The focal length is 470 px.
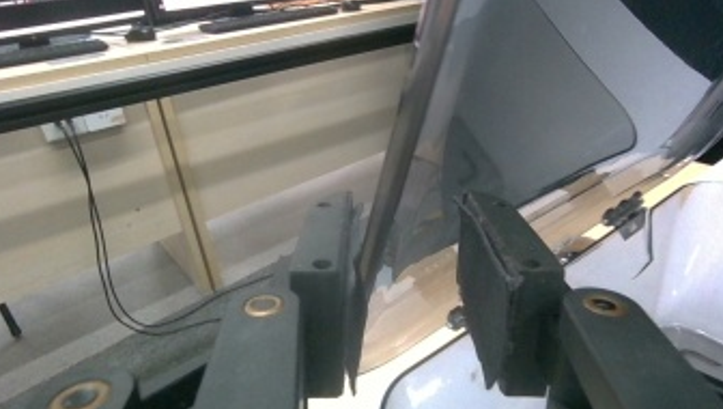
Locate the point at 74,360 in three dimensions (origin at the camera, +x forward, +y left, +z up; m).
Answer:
(1.269, 0.784, -0.426)

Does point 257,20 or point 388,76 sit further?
point 388,76

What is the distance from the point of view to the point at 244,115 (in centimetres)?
134.2

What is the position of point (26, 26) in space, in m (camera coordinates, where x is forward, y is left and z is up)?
(1.245, 0.899, 0.477)

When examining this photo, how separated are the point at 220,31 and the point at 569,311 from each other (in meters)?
1.450

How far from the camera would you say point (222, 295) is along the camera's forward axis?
1.470 metres

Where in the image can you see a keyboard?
(276, 16)

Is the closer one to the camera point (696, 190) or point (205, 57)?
point (696, 190)

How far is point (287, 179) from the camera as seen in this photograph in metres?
1.513

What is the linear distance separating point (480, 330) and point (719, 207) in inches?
8.86

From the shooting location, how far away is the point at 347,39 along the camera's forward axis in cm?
103.5

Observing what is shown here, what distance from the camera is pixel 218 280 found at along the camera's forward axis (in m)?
1.489

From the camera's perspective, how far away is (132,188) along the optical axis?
1203 millimetres

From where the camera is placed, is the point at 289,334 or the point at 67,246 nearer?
the point at 289,334

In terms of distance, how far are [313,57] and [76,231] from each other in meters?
0.726

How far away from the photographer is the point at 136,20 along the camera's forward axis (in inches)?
54.19

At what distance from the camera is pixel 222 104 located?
129.3 centimetres

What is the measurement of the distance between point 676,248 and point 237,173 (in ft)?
4.159
